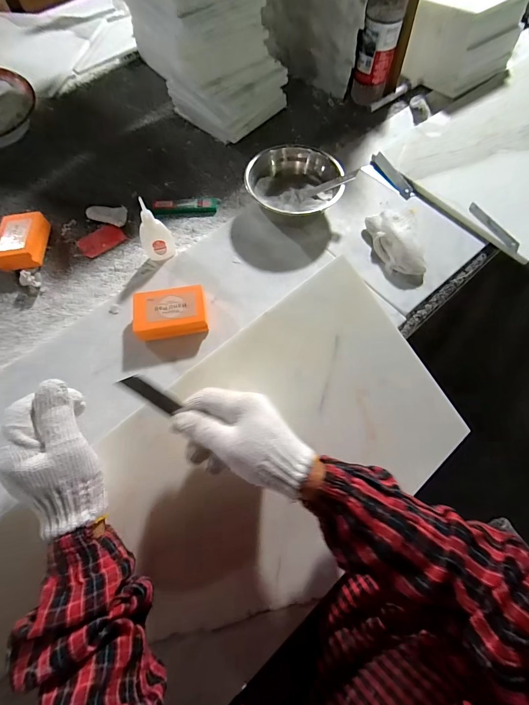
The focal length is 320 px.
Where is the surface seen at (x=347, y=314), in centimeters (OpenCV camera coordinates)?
(10.8, -4.9, 40.9)

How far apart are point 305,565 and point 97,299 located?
448 millimetres

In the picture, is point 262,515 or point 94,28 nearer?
point 262,515

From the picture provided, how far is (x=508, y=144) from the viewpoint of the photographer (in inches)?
21.94

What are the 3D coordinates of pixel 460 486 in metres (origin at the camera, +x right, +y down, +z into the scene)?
(0.736, 0.503, 1.191)

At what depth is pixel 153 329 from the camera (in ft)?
1.326

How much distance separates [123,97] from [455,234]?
0.711 meters

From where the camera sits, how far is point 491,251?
19.33 inches

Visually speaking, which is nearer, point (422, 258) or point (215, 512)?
point (215, 512)

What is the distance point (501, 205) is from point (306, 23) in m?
0.500

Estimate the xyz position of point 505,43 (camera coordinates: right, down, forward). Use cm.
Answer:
(47.5, -60.9, 62.4)

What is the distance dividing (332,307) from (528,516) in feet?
3.923

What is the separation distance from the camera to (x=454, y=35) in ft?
1.887

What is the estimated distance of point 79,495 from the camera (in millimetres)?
262

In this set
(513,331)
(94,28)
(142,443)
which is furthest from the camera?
(513,331)

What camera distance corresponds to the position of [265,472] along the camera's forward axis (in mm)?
266

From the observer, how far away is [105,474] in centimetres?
31.8

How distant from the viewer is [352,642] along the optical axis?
352 millimetres

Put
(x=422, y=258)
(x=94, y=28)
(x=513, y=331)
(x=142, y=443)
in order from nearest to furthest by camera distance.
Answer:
(x=142, y=443) < (x=422, y=258) < (x=94, y=28) < (x=513, y=331)

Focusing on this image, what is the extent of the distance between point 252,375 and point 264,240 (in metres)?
0.228

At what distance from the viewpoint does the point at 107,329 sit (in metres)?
0.436

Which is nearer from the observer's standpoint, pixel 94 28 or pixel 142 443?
pixel 142 443

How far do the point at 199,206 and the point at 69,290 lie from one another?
0.243 meters
